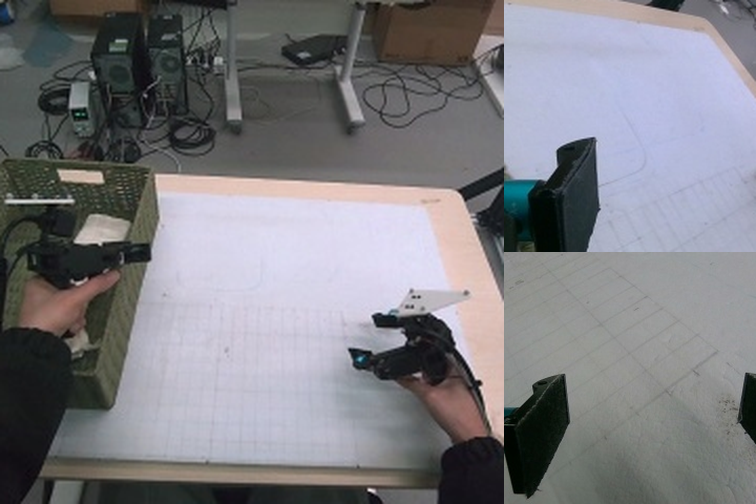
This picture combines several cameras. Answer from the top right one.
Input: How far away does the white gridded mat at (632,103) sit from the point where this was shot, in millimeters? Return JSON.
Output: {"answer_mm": 385}
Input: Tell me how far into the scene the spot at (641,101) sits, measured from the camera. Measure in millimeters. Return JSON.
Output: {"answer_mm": 397}
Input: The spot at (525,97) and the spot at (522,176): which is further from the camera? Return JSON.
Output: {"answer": "spot at (525,97)"}
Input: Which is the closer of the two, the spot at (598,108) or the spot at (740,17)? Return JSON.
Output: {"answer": "spot at (598,108)"}
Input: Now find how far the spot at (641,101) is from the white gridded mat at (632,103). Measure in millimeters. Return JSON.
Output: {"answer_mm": 17}
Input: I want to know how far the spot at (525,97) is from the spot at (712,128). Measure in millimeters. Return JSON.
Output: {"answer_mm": 255}
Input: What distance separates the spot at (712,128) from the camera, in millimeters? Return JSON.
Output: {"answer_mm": 449}
